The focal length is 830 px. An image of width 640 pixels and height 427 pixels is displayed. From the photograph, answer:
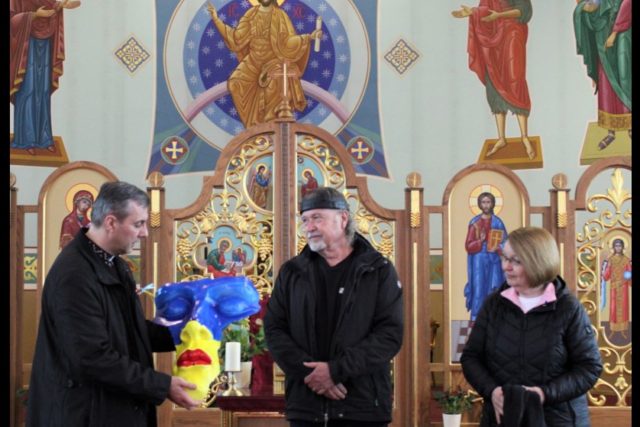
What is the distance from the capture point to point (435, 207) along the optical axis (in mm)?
6433

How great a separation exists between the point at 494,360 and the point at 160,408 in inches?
142

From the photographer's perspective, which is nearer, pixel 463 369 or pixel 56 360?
pixel 56 360

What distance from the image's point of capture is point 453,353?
364 inches

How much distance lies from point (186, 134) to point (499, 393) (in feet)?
29.1

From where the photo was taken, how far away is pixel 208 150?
38.0 feet

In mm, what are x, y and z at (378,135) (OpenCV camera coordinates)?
(822, -1096, 11679)

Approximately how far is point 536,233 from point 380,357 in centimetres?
82

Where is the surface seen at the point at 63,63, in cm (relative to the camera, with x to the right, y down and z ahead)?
(-353, -207, 1141)

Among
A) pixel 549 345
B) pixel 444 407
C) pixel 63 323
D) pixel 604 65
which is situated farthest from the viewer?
pixel 604 65

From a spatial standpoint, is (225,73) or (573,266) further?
(225,73)

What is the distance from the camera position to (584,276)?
6.48 m

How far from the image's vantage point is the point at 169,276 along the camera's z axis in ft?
20.5

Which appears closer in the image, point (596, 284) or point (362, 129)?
point (596, 284)

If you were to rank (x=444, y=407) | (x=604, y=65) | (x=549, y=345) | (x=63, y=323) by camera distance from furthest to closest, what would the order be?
(x=604, y=65)
(x=444, y=407)
(x=549, y=345)
(x=63, y=323)

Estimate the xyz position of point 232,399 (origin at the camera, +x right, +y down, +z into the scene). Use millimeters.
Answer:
(-500, 1066, 4739)

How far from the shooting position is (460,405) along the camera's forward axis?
6251 mm

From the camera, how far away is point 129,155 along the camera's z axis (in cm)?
1145

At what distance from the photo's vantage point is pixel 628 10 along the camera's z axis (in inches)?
444

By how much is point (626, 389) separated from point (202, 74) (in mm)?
7473

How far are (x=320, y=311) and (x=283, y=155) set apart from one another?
3001 mm

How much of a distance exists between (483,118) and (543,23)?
5.33 ft

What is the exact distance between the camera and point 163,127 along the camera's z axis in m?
11.5
